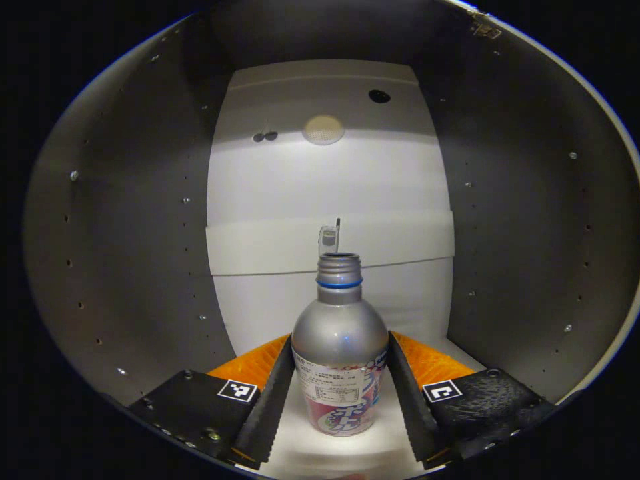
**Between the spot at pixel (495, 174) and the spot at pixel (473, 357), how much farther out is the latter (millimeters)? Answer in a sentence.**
It's 32mm deeper.

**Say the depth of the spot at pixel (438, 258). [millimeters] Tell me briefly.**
Somewhere near 251mm.

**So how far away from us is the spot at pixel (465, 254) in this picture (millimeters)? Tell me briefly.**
Looks like 226mm.

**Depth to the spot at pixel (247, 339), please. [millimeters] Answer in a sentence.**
It's about 256mm away.

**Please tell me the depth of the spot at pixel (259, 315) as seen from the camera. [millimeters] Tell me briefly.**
Approximately 254mm.

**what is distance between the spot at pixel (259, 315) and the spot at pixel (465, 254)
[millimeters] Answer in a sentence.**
They're about 280mm apart.

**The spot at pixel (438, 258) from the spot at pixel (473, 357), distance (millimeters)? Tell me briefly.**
approx 169mm

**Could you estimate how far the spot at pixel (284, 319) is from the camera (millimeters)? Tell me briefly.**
254mm, roughly.

